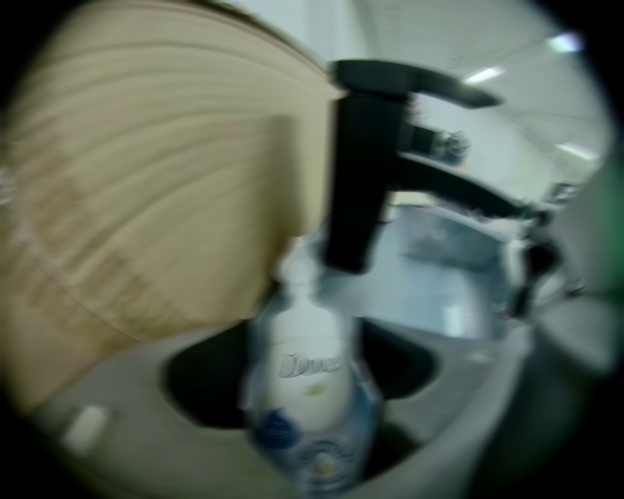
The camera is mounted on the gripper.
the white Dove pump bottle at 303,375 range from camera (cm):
5.6
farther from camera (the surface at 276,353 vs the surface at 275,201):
surface at 275,201
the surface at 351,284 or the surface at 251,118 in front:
surface at 251,118
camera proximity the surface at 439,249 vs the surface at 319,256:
surface at 319,256
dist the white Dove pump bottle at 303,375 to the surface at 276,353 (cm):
1.7
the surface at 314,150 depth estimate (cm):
13.7
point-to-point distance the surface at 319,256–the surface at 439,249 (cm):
33.3
